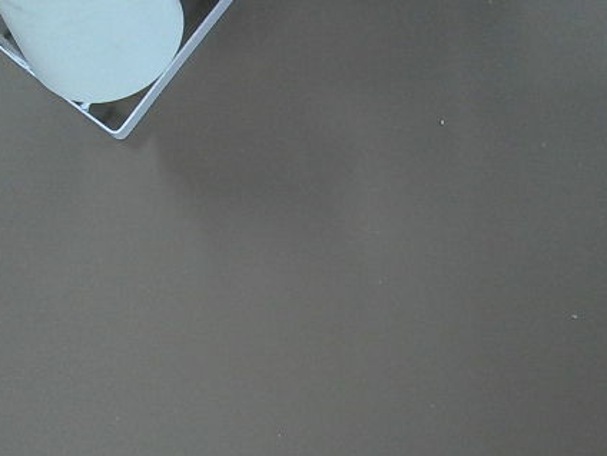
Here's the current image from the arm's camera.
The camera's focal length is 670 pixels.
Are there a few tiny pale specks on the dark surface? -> Yes, a few tiny pale specks are scattered on it.
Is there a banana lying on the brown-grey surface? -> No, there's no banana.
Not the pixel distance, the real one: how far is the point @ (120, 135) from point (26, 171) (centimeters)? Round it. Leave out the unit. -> 6
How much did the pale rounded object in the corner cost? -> I can't tell its price from this photo.
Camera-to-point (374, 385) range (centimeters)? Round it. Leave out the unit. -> 38
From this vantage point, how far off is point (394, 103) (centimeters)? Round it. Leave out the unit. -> 39
